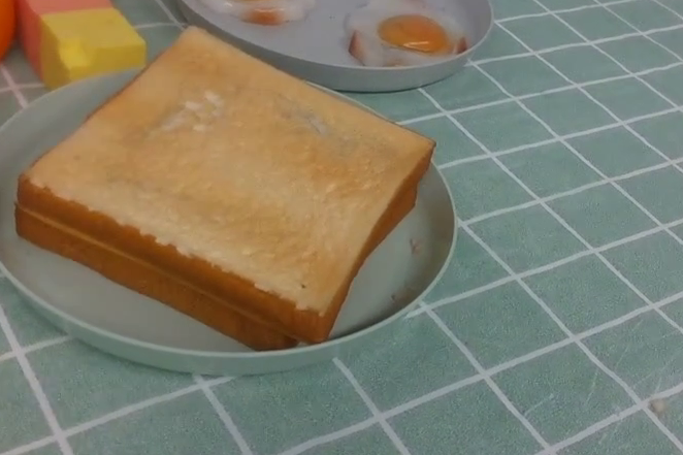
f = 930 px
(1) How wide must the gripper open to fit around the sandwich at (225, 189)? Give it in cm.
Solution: 11.1 cm
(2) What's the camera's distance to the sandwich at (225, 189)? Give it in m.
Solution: 0.336 m
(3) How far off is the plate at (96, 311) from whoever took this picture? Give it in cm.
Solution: 33.4 cm
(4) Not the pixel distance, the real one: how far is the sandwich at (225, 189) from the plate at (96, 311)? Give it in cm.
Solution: 6.3 cm
